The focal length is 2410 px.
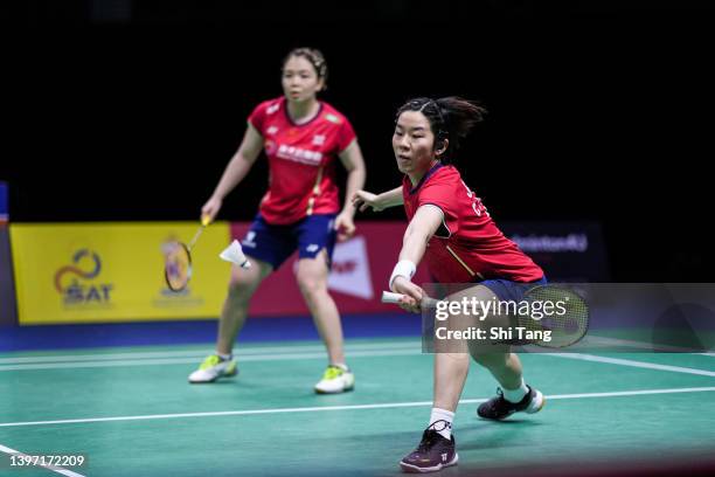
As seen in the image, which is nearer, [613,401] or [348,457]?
[348,457]

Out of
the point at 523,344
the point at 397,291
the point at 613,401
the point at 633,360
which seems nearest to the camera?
the point at 397,291

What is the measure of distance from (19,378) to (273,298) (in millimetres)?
8414

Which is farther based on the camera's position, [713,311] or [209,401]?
[713,311]

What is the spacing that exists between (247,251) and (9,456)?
448cm

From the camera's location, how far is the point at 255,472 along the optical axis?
29.1ft

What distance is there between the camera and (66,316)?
20.9m

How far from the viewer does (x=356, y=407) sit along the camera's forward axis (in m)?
12.2

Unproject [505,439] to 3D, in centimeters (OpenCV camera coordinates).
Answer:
(63, 86, 1036)

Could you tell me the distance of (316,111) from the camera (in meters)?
13.9

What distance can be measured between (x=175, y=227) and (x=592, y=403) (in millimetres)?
10242

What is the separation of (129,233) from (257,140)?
24.8 ft

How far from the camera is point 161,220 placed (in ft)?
89.1

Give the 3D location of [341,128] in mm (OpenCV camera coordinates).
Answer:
(-91, -636, 13906)

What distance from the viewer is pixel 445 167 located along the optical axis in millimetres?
9648

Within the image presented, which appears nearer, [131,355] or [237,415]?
[237,415]

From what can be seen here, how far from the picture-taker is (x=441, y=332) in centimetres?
936

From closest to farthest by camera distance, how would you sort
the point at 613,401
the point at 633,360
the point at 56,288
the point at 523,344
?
the point at 523,344 → the point at 613,401 → the point at 633,360 → the point at 56,288

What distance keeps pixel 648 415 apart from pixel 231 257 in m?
2.54

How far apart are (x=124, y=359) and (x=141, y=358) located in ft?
0.70

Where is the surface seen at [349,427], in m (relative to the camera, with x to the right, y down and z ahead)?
(-0.03, 0.86, 10.94)

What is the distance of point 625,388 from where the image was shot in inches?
518

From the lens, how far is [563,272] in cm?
2414
